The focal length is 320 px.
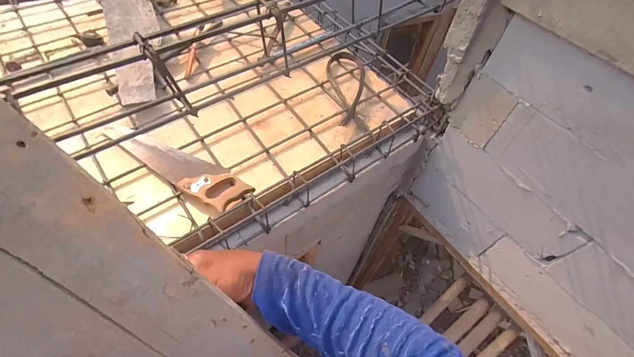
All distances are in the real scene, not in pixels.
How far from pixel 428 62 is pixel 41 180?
95.00 inches

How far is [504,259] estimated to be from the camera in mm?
1122

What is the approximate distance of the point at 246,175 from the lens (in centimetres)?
93.0

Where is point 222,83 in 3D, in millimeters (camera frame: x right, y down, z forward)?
(-337, -337, 1142)

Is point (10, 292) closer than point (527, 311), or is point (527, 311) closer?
point (10, 292)

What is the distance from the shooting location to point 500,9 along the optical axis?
773 millimetres

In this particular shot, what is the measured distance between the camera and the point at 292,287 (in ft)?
1.18

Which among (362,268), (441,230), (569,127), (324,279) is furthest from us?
(362,268)

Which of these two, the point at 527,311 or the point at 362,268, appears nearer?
the point at 527,311

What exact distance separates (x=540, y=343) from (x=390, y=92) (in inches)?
40.23

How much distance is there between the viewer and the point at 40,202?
8.34 inches

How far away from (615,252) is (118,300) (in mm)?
1062

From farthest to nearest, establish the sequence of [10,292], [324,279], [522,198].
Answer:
[522,198] → [324,279] → [10,292]

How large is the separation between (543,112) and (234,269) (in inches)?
33.21

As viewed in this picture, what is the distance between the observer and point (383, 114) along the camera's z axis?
1109mm

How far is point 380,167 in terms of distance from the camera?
3.593ft

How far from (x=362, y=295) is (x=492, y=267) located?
101.5 centimetres

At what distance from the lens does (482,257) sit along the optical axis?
47.11 inches

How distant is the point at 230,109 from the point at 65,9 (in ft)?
2.82

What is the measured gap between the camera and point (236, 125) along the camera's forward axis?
3.374ft

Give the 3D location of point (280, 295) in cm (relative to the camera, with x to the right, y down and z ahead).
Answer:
(-4.1, 13.2, 36.1)

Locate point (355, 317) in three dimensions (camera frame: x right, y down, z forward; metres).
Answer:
(0.041, 0.149, 0.345)
